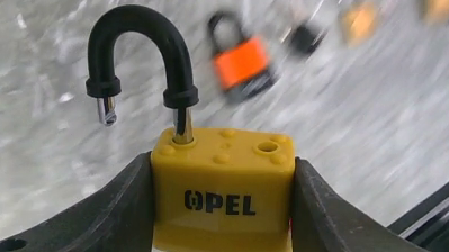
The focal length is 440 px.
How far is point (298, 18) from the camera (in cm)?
40.1
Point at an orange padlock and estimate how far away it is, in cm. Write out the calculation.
Location: (241, 65)
Endpoints: (224, 11), (252, 96)
Size in pixels = sqrt((252 - 224)**2 + (96 - 11)**2) = 89 px
Real size ~ 7.3 cm
Distance = focal length * real size / size in pixels = 440 * 7.3 / 89 = 36.1 cm
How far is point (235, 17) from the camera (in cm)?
36.7
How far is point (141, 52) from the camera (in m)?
0.329
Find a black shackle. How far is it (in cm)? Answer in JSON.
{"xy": [138, 19], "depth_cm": 12.5}
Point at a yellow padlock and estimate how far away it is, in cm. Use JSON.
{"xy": [223, 183], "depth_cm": 13.0}
